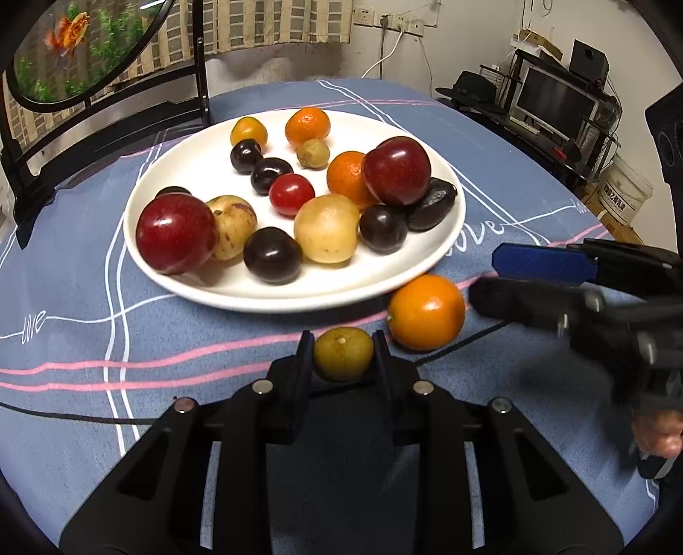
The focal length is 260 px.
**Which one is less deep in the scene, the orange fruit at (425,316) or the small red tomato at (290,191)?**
the orange fruit

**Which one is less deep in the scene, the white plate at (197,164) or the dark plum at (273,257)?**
the dark plum

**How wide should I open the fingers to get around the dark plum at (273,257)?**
3.1 cm

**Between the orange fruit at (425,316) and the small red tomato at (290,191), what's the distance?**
11.0 cm

